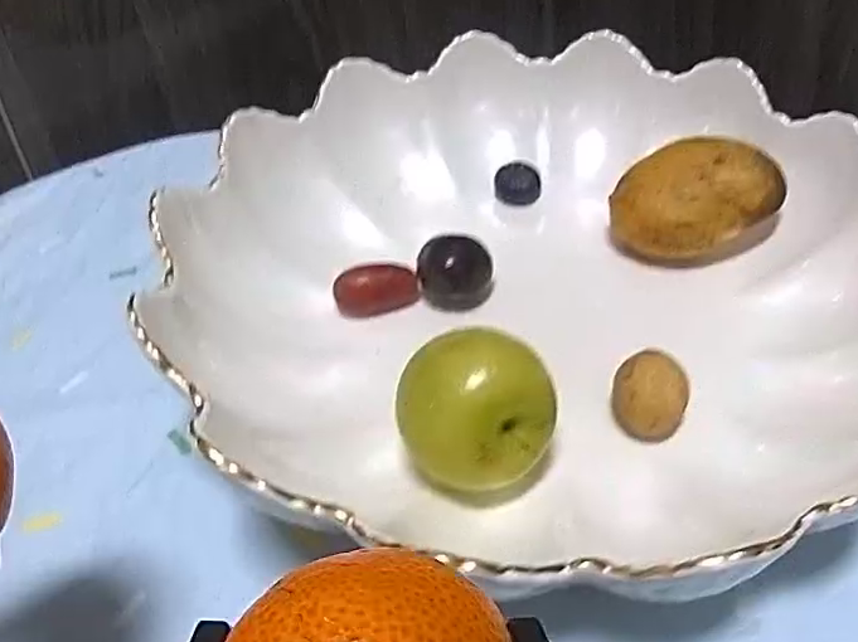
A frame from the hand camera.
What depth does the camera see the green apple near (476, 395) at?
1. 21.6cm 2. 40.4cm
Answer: 1.
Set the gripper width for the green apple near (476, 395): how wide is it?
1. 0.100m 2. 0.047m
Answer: 2.
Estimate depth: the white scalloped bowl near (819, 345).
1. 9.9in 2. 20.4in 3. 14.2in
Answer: 1.
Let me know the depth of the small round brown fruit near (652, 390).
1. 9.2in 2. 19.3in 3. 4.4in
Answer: 1.
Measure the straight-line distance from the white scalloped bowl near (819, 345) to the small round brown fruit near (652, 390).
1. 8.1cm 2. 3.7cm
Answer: 1.
